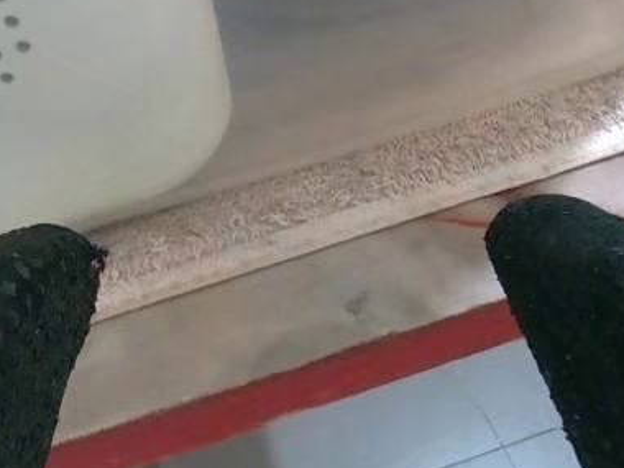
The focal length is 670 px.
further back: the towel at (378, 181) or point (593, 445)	The towel at (378, 181)
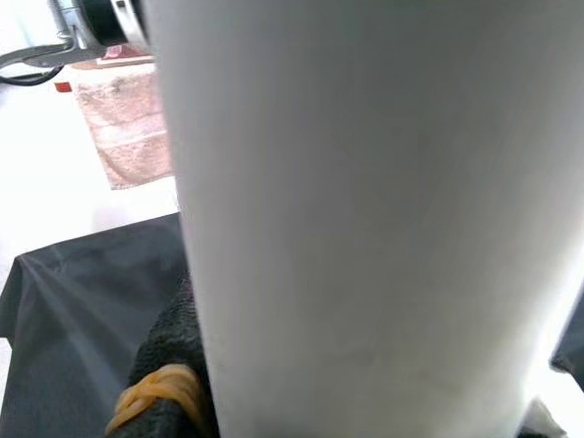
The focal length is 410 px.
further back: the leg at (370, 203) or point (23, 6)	Point (23, 6)
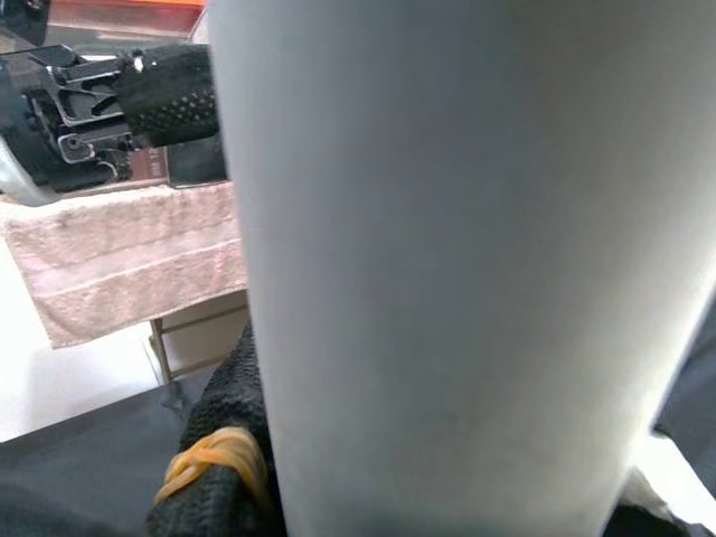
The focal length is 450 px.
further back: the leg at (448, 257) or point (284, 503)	Point (284, 503)
